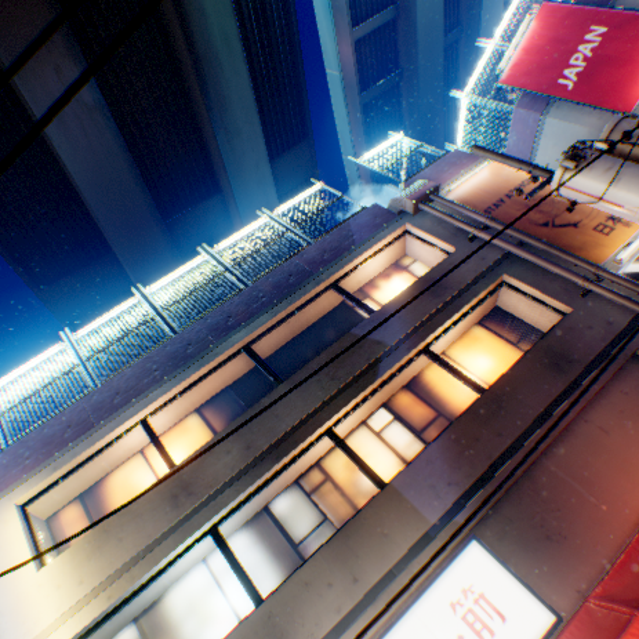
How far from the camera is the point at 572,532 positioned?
7.30 meters

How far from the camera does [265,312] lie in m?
10.9

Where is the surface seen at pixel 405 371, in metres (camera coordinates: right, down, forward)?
(1.87, 1.19, 9.99)

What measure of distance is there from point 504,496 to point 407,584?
506 cm

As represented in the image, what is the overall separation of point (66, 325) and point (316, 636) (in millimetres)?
21367

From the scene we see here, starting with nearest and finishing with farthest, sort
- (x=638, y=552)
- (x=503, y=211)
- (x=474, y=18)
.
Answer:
(x=638, y=552) → (x=503, y=211) → (x=474, y=18)

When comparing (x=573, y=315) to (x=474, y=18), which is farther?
(x=474, y=18)

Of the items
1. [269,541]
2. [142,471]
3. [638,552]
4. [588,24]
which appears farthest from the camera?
[588,24]

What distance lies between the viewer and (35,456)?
29.5ft

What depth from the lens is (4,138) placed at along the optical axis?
55.1 feet

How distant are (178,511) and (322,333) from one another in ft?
18.1

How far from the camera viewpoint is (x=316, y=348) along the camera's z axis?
37.0ft

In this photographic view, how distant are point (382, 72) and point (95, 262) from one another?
19808 mm

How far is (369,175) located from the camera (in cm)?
3070

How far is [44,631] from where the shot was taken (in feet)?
22.4

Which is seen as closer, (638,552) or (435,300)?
(638,552)

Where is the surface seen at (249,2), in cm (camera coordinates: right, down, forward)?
(-333, -1468, 2053)

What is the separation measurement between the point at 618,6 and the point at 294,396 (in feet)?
49.9

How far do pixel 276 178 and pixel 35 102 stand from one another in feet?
44.2

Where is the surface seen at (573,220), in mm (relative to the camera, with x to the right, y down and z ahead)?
(6210, -2431, 11352)

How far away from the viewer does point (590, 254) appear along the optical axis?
10.5 meters

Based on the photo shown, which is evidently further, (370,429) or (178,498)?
(370,429)

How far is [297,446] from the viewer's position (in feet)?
27.8
